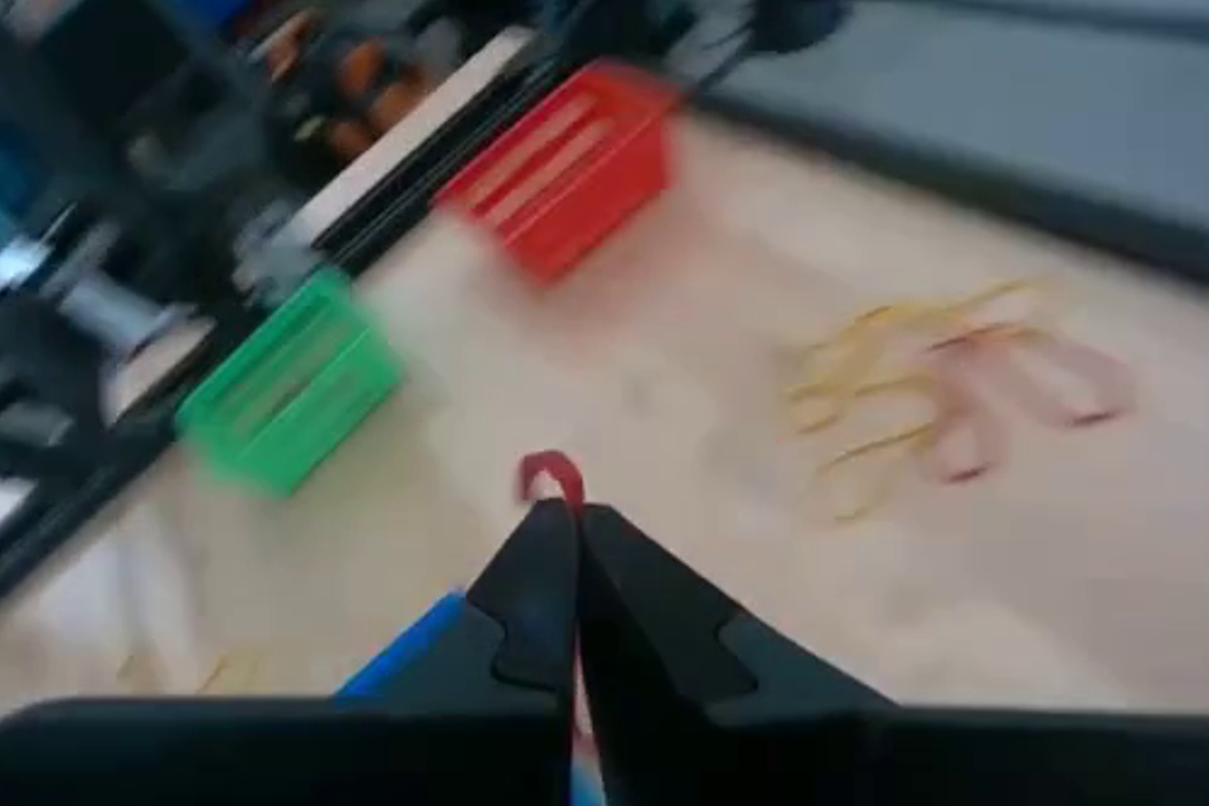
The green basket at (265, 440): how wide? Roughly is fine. 0.17 meters
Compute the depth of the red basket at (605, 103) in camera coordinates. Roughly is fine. 0.59 meters
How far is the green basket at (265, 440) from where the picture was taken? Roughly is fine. 0.52 meters
